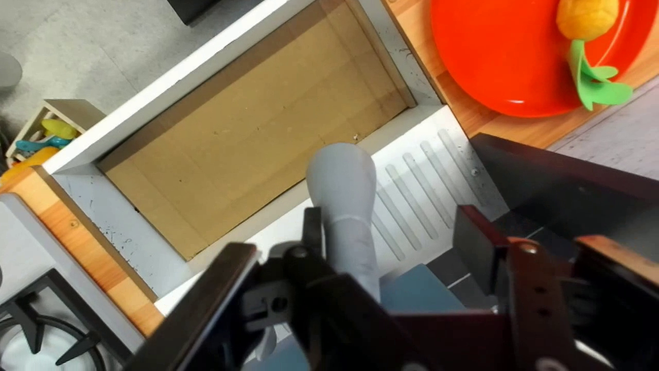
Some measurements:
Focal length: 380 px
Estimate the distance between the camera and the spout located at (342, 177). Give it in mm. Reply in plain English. The depth is 178 millimetres.
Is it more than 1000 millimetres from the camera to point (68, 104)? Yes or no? no
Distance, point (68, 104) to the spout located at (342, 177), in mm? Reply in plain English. I'd say 834 millimetres.
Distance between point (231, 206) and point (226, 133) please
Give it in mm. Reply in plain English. Straight line: 84 millimetres.
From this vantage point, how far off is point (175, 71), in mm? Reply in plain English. The camera is 329 millimetres from point (175, 71).
